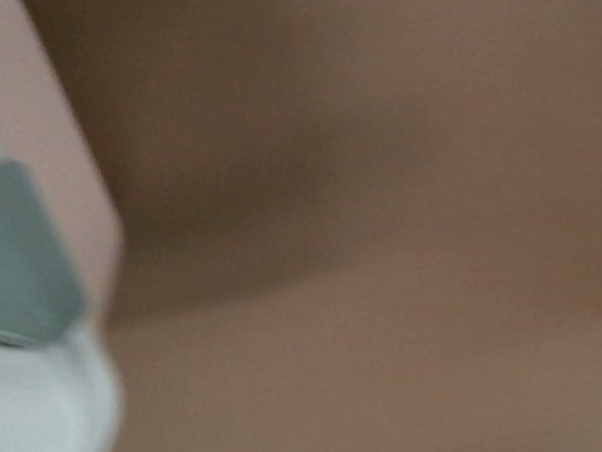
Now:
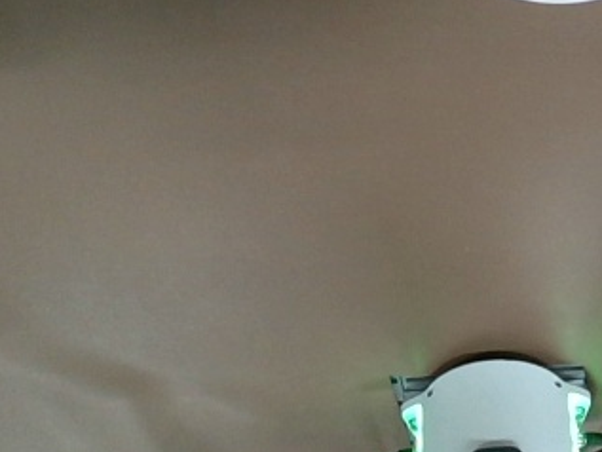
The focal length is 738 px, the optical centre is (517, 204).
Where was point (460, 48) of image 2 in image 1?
out of view
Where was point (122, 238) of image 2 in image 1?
[441, 428]
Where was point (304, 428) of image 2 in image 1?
out of view
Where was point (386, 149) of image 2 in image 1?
out of view
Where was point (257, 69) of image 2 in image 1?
[593, 204]
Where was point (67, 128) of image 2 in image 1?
[399, 317]
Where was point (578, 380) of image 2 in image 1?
out of view
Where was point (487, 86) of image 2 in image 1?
out of view
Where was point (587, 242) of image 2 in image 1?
out of view
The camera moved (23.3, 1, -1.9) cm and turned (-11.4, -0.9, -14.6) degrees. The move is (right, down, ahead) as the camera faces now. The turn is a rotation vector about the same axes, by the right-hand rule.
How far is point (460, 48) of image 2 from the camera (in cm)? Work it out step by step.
Match in image 1: out of view, so can't triangulate
Depth ≈ 47.4 cm
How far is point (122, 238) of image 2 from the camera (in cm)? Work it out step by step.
Match in image 1: (441, 428)
Lens distortion: small
With the camera's turn undone = (441, 428) rotated by (11.4, 0.9, 14.6) degrees = (421, 253)
Parallax in x = 421 − 122 = 299 px
Pixels from centre = 421 − 517 = -96 px
Depth = (focal length × move right − pixels from centre × move ahead) / parallax = (738 × 23.3 − (-96) × (-1.9)) / 299 = (17195.4 − 182.4) / 299 = 17013 / 299 = 56.9 cm
